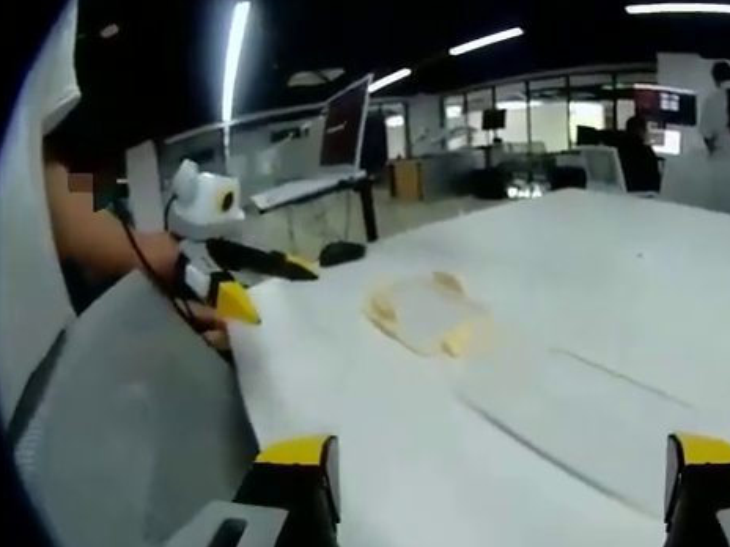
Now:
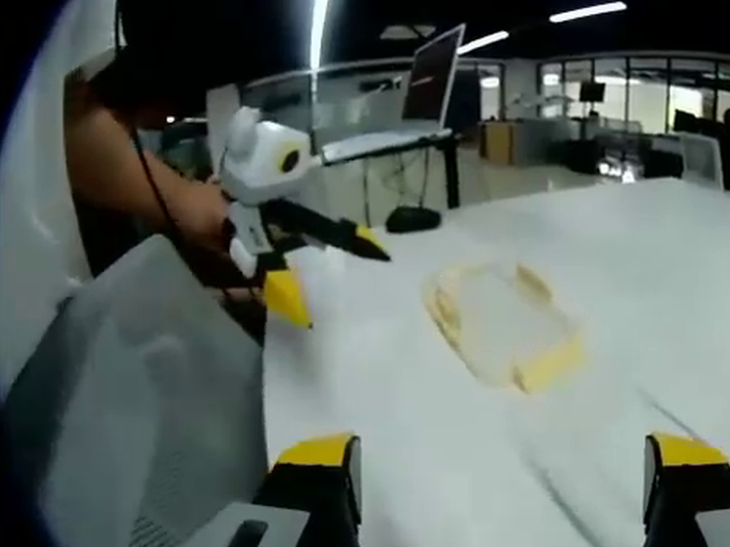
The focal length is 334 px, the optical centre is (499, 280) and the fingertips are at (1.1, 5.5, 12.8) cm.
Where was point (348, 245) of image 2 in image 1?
[282, 273]
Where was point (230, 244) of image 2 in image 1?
[185, 271]
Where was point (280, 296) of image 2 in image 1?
[233, 302]
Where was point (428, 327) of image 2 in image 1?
[366, 326]
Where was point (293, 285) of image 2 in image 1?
[243, 292]
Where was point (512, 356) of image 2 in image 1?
[441, 335]
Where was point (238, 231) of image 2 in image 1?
[191, 260]
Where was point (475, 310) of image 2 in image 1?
[406, 308]
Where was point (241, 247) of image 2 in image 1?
[195, 271]
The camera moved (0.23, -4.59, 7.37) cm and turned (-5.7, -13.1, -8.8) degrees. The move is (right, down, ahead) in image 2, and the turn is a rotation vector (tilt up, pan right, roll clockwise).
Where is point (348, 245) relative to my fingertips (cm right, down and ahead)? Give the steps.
Match in image 1: (282, 273)
Lens distortion: too large to triangulate
Estimated depth ≈ 30.0 cm
Right of the camera ≈ -14.7 cm
Down from the camera ≈ -3.4 cm
From the fingertips = (right, down, depth) − fingertips = (-14.7, -3.4, 30.0) − (1.1, 5.5, 12.8) = (-15.8, -8.9, 17.2) cm
Would closing now pinch that exact spot? no
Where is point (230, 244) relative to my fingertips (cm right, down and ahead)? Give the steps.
Match in image 1: (185, 271)
Lens distortion: too large to triangulate
Estimated depth ≈ 21.3 cm
Right of the camera ≈ -22.7 cm
Down from the camera ≈ -3.1 cm
From the fingertips = (right, down, depth) − fingertips = (-22.7, -3.1, 21.3) − (1.1, 5.5, 12.8) = (-23.8, -8.6, 8.5) cm
Would closing now pinch that exact spot? no
